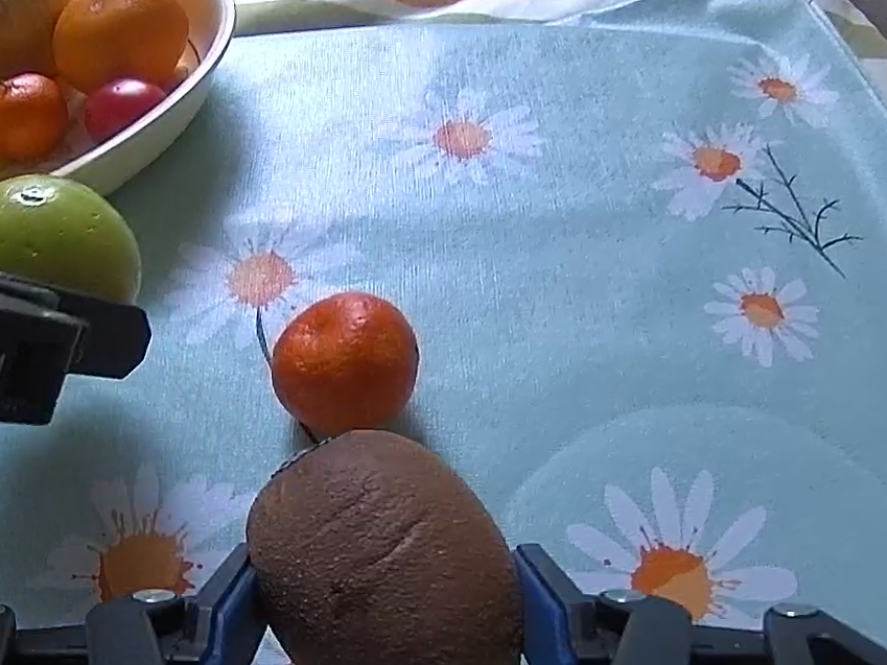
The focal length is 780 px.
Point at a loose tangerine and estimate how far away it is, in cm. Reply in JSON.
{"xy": [346, 361], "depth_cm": 19.2}
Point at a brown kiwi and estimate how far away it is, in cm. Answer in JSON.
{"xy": [391, 580], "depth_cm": 11.9}
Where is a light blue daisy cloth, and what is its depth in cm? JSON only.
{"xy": [636, 173], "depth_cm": 26.9}
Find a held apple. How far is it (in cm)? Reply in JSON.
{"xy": [46, 236], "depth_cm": 17.4}
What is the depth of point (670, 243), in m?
0.248
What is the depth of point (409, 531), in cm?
12.3
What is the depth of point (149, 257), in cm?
25.7
